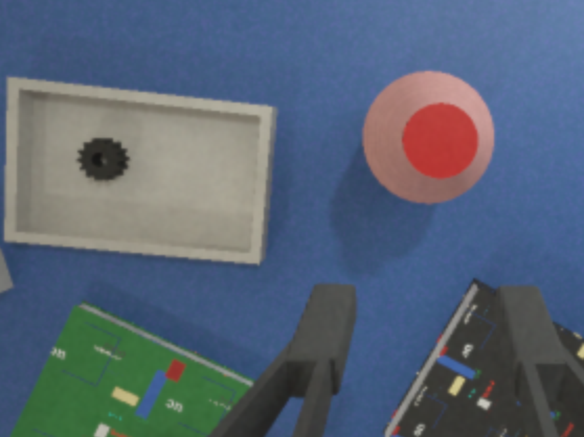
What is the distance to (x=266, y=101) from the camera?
38.5 centimetres

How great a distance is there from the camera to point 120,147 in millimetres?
407

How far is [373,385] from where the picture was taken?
1.341 feet

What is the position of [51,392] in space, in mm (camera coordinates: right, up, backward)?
(-170, -128, -442)

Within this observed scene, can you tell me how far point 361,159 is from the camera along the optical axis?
0.379 m

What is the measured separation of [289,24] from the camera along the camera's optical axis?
0.372 meters

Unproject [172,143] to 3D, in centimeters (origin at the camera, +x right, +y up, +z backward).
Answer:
(-8.1, 5.6, -40.0)

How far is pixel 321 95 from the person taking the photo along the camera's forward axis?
37.7cm

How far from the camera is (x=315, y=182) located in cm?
38.9

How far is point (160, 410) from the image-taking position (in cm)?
43.0

